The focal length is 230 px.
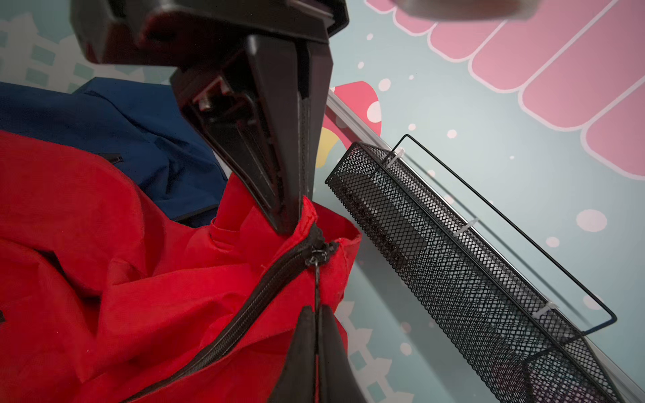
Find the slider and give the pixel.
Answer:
(319,253)

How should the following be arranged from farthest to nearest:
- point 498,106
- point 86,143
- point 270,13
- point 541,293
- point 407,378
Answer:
point 407,378 > point 498,106 > point 86,143 > point 541,293 > point 270,13

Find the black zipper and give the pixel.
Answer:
(253, 308)

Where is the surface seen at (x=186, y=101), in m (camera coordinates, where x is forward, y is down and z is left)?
(0.112, -0.043, 0.065)

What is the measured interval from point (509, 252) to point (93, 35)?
0.531m

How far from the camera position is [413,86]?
48.9cm

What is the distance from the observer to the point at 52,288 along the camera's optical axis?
226 millimetres

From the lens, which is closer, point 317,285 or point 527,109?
point 317,285

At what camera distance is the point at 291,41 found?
0.338 feet

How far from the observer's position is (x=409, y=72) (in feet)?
1.623

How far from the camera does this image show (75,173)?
298 mm

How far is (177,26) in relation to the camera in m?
0.071

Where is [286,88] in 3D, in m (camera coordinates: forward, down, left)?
(0.099, -0.044, 0.014)

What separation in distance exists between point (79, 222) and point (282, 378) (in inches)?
14.06

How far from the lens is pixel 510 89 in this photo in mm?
405

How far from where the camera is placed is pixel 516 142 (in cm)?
39.4

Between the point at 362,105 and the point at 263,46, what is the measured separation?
19.58 inches

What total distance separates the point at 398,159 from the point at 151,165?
46.0cm
